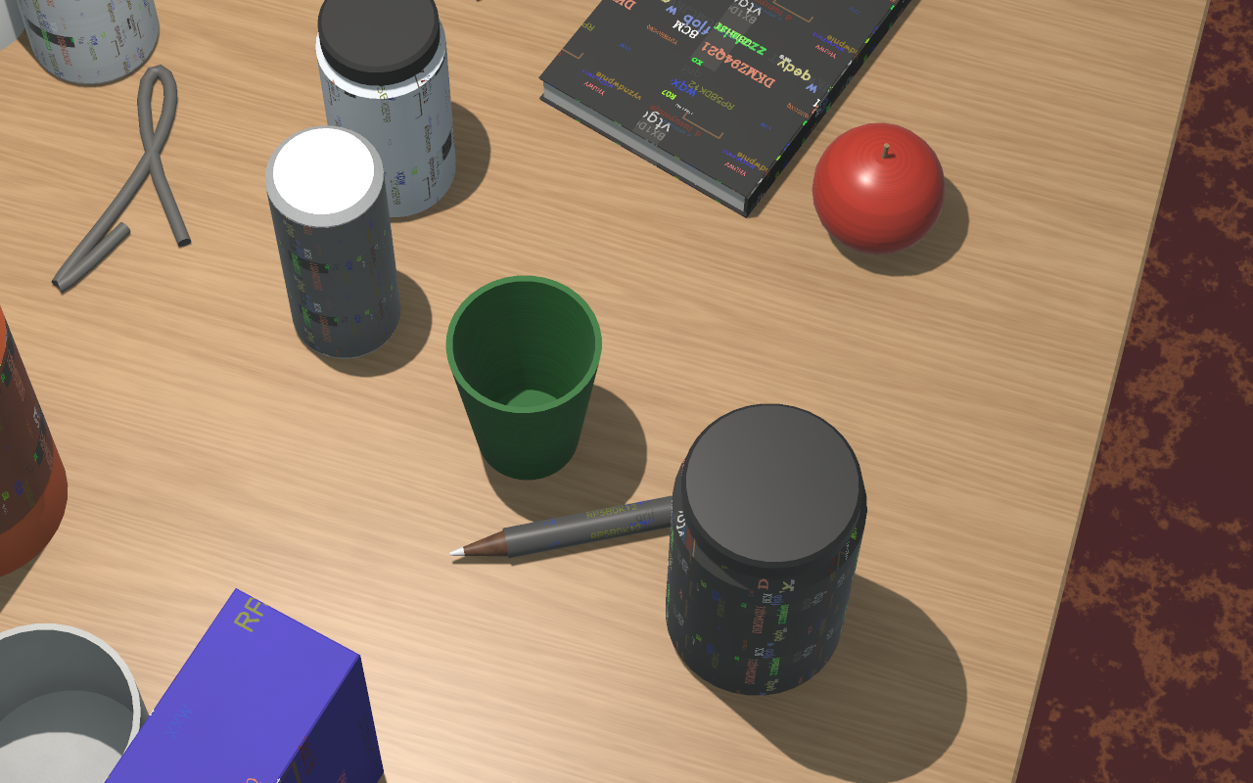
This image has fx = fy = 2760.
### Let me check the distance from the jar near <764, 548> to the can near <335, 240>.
25 centimeters

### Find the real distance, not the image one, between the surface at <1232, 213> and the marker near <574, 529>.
106 centimeters

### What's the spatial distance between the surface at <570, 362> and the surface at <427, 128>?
13 centimeters

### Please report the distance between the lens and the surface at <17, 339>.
134 centimeters

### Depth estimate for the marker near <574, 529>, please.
128 centimeters

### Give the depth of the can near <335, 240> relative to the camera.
123 centimeters

